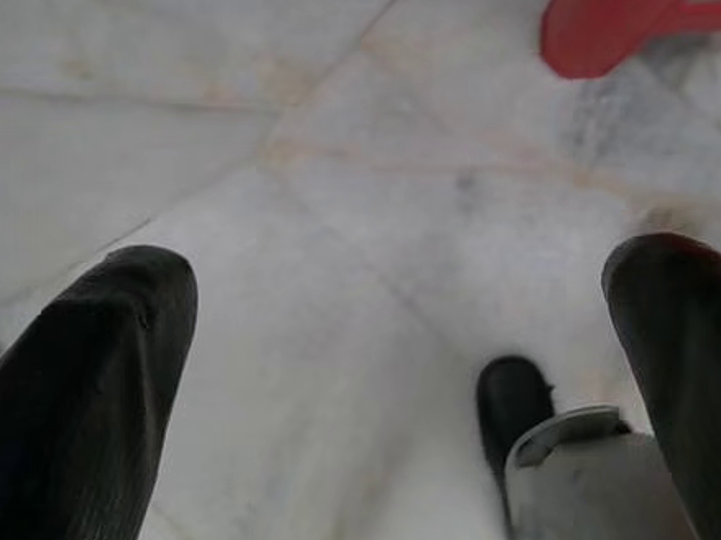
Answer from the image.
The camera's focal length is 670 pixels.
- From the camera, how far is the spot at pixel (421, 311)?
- Close to 64.2 centimeters.
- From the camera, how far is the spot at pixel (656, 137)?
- Close to 62.3 centimeters.
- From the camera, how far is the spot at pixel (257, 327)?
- Close to 65.4 centimeters.
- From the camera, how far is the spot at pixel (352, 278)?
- Close to 64.6 centimeters.
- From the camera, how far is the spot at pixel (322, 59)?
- Close to 64.6 centimeters.
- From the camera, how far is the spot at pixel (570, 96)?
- Close to 62.8 centimeters.
